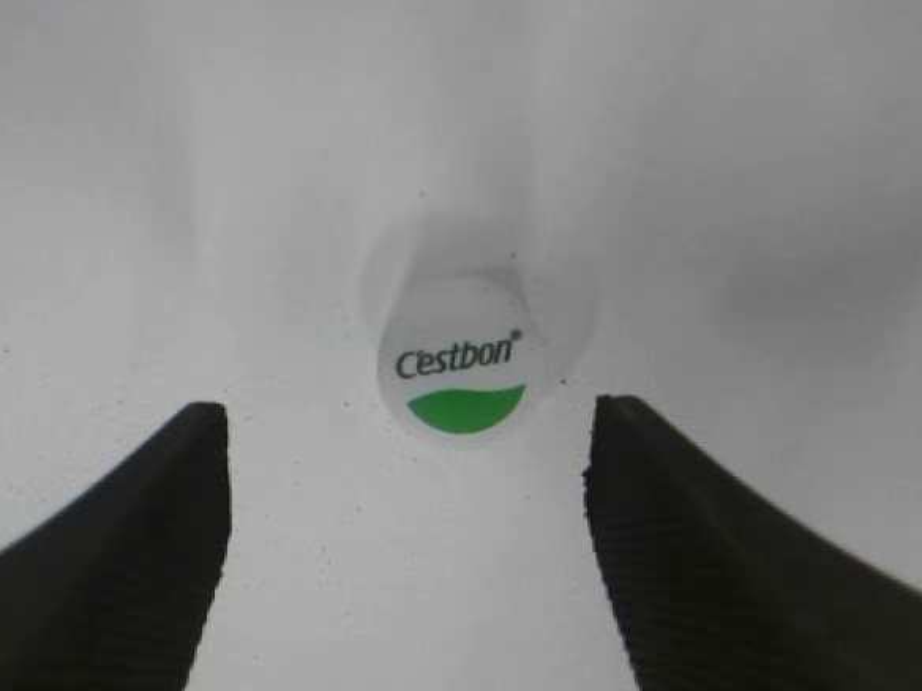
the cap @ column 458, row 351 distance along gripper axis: 0.4 in
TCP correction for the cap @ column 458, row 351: 0.3 in right / 0.5 in up
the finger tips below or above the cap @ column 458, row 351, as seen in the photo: below
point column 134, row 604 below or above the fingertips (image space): below
